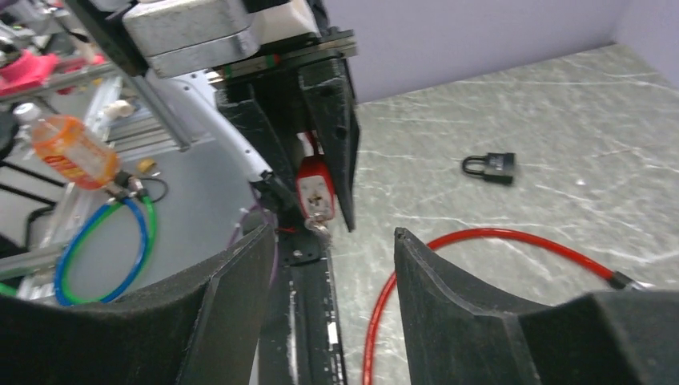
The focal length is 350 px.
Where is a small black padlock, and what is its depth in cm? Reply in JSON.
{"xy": [492, 166], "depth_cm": 59.7}
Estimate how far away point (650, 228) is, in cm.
51.1
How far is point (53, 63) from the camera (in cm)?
111.0
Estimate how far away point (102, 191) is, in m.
0.76
